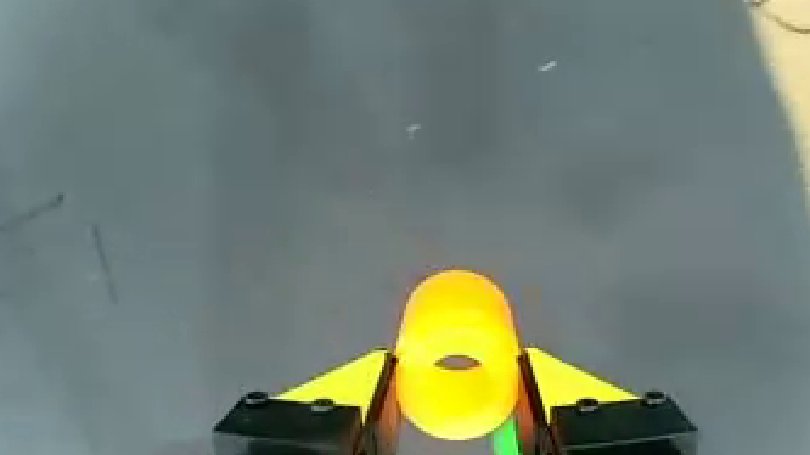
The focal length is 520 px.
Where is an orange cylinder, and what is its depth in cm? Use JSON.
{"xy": [458, 344], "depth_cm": 10.4}
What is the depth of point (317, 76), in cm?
20.7
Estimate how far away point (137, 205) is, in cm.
19.6
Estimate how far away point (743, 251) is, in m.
0.217
